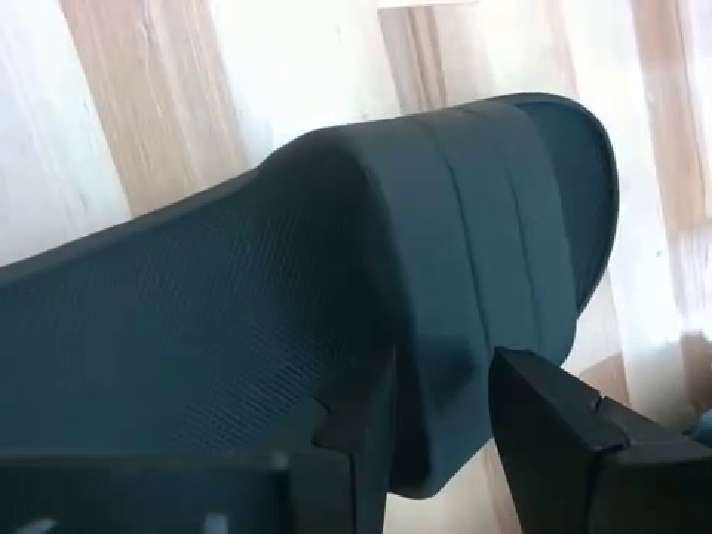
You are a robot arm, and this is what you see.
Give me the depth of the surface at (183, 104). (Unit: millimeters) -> 142 mm
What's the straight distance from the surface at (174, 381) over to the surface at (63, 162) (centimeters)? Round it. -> 6 cm
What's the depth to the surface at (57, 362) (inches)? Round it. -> 5 in
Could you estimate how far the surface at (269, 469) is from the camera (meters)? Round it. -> 0.04 m
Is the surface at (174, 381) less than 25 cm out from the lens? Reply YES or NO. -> YES
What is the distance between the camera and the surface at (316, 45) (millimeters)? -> 157 mm
